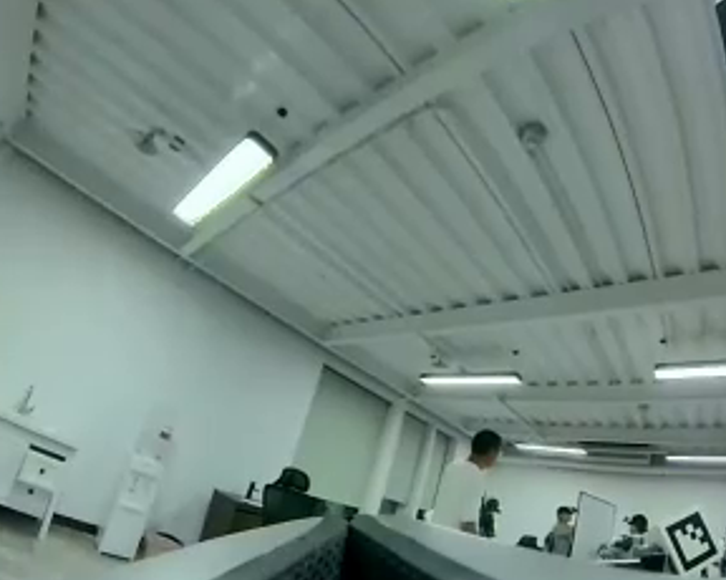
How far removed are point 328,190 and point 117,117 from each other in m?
1.686

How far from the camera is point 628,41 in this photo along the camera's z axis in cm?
131.0

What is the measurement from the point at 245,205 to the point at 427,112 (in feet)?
4.650

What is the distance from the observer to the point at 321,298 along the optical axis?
415.6 cm

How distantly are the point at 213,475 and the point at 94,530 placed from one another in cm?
128.6

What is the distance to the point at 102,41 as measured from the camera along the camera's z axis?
189.5 cm

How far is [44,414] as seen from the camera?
2.548 metres

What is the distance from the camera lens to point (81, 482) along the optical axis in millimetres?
2619

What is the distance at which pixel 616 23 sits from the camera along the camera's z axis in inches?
50.14

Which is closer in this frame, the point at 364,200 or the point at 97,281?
the point at 364,200

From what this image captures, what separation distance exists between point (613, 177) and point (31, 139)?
4399 millimetres

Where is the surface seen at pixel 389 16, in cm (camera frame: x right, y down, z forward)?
(12.5, -121.4, 154.1)

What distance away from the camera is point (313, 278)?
380.2cm

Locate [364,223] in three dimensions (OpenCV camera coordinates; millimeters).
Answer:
(11, -502, 2869)

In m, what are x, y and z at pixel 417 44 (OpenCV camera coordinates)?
(0.251, -1.123, 1.619)

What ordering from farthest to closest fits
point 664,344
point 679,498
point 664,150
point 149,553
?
point 679,498 → point 664,344 → point 149,553 → point 664,150

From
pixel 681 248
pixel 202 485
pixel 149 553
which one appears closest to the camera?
pixel 681 248

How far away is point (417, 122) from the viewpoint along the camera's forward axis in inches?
78.58

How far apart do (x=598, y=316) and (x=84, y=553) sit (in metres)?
4.322

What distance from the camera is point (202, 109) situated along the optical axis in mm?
2266

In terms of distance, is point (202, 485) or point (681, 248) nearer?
point (681, 248)

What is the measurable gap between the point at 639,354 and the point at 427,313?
2104 mm

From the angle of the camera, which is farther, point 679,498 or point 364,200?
point 679,498
